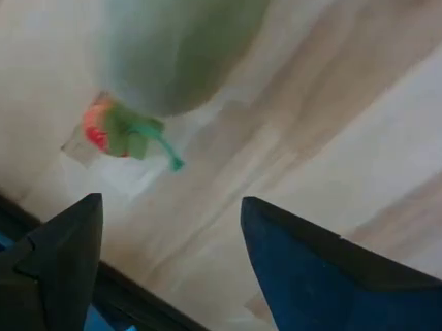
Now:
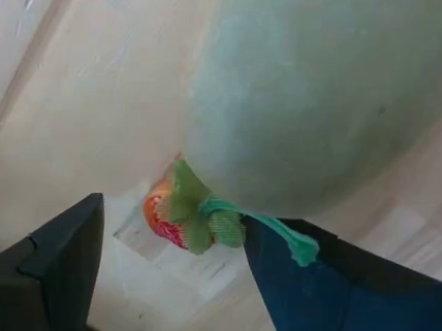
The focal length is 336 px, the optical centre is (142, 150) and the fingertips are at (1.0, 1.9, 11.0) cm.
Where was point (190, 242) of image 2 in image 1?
[113, 149]
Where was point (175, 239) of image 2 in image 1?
[104, 148]
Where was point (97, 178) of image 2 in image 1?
[48, 103]
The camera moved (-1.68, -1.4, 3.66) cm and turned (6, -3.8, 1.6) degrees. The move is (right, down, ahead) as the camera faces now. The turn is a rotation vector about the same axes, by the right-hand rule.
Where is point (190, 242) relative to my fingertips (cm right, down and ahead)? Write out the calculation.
In image 1: (113, 149)
Lens distortion: small
Corrected for the turn = (113, 149) rotated by (-6, 3.8, -1.6) degrees = (136, 185)
Parallax in y = 185 − 242 = -57 px
Pixels from centre = 185 − 150 = 35 px
Depth = (focal length × move down − pixels from centre × move ahead) / parallax = (336 × (-1.4) − 35 × 3.66) / (-57) = (-470.4 − 128.1) / (-57) = -598.5 / (-57) = 10.5 cm
Right of the camera = (x − centre x) × depth / focal length = (190 − 142) × 10.5 / 336 = 1.5 cm
Down from the camera = (y − centre y) × depth / focal length = (242 − 150) × 10.5 / 336 = 2.9 cm
Offset = (right, down, depth) − fingertips = (1.5, 2.9, 10.5) − (1.0, 1.9, 11.0) = (0.5, 1.0, -0.5) cm
Between the fingers? yes
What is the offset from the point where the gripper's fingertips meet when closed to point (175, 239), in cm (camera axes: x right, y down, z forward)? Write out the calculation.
In image 1: (104, 148)
Lens distortion: small
Corrected for the turn = (104, 148) rotated by (-6, 3.8, -1.6) degrees = (127, 184)
Parallax in y = 184 − 239 = -55 px
Pixels from centre = 184 − 150 = 34 px
Depth = (focal length × move down − pixels from centre × move ahead) / parallax = (336 × (-1.4) − 34 × 3.66) / (-55) = (-470.4 − 124.44) / (-55) = -594.84 / (-55) = 10.8 cm
Right of the camera = (x − centre x) × depth / focal length = (175 − 142) × 10.8 / 336 = 1.1 cm
Down from the camera = (y − centre y) × depth / focal length = (239 − 150) × 10.8 / 336 = 2.9 cm
Offset = (right, down, depth) − fingertips = (1.1, 2.9, 10.8) − (1.0, 1.9, 11.0) = (0.1, 1.0, -0.2) cm
Between the fingers? yes
